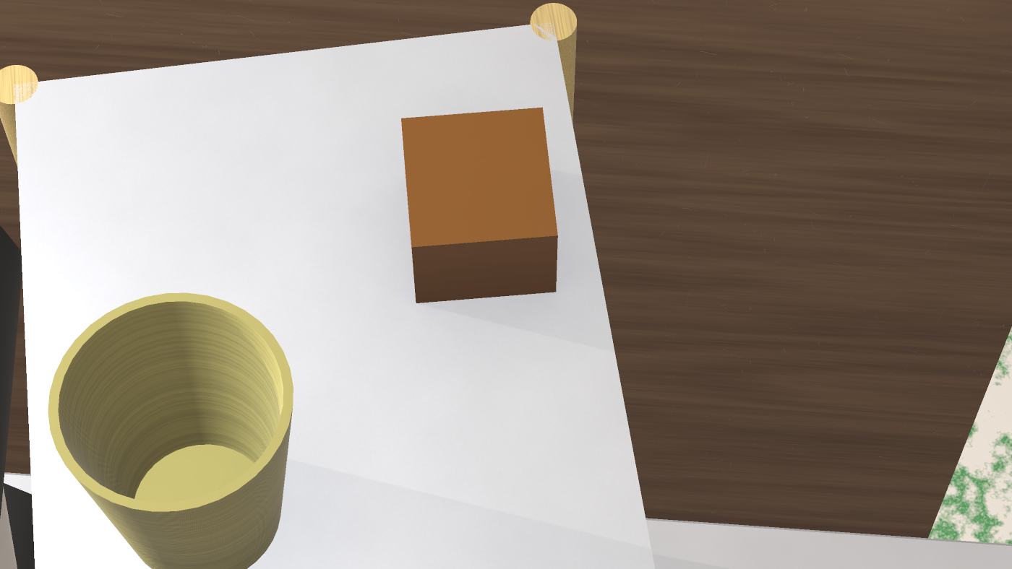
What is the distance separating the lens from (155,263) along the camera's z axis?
80.1 cm

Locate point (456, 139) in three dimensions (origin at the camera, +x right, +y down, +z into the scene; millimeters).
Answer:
(-17, -49, 780)

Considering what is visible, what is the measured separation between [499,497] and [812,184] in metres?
0.72

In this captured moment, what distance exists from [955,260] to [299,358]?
81.4 centimetres

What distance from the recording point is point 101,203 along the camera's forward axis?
81.3 cm

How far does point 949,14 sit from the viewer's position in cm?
127.9

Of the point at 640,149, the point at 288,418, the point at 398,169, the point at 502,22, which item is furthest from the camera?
the point at 640,149

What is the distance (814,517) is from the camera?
1.88m

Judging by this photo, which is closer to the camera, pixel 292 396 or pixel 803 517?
pixel 292 396

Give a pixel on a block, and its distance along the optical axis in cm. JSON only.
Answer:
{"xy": [480, 205], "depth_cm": 76.7}

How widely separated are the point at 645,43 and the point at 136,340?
66.5 cm

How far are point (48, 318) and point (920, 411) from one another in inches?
40.41

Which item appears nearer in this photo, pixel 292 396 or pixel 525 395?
pixel 292 396

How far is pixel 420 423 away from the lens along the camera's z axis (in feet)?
2.53

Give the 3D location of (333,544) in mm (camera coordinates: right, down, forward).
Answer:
(-56, 84, 749)

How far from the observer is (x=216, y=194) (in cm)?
81.4

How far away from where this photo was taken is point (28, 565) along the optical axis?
1115 mm

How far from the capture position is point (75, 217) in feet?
2.66
